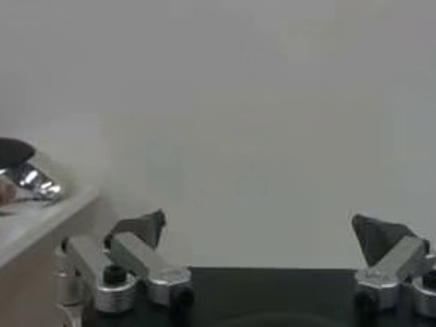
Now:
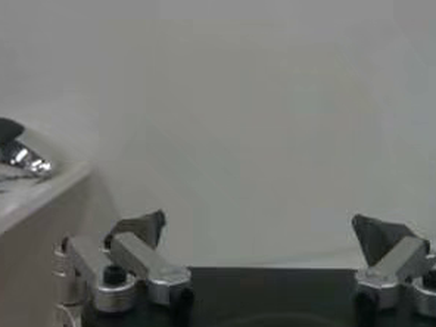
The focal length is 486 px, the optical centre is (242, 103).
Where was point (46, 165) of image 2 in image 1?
[55, 188]
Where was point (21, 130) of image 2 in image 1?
[32, 152]
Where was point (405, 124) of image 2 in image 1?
[412, 155]
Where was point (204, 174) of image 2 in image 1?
[211, 200]
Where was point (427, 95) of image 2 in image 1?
[434, 126]
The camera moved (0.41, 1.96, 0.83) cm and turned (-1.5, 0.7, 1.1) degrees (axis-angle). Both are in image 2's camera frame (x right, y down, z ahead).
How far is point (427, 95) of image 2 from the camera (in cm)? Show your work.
Same point in image 1: (434, 126)
Lens distortion: small
Corrected for the turn = (434, 126) rotated by (1.5, -0.7, -1.1) degrees = (427, 110)
Disparity in y = 110 - 95 = 15 px
Pixels from centre = 110 - 103 = 7 px
Depth = (focal length * move down - pixels from centre * move ahead) / disparity = (486 * 1.96 - 7 * 0.83) / 15 = (952.56 - 5.81) / 15 = 946.75 / 15 = 63.1 cm
